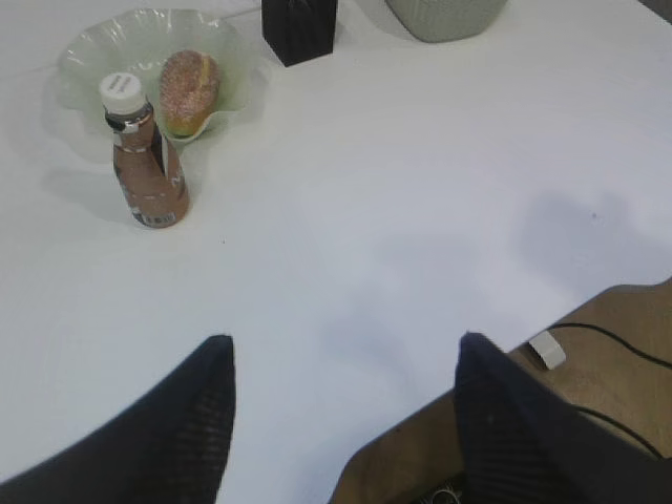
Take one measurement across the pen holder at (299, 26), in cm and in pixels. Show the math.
Physical span ≈ 9.6 cm
Edge pixels: (263, 33), (334, 33)
Apparent span = 334 − 263 = 71 px
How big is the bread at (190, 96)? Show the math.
Physical span ≈ 9.3 cm
Edge pixels: (190, 50), (190, 134)
Apparent span = 134 − 50 = 84 px
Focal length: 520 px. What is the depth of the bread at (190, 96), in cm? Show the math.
Distance = focal length × physical span ÷ apparent span = 520 × 9.3 ÷ 84 = 57.6 cm
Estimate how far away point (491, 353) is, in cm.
10.7
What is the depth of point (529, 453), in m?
0.081
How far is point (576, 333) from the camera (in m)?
1.282
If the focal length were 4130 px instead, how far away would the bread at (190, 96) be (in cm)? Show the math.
Distance = focal length × physical span ÷ apparent span = 4130 × 9.3 ÷ 84 = 457.2 cm
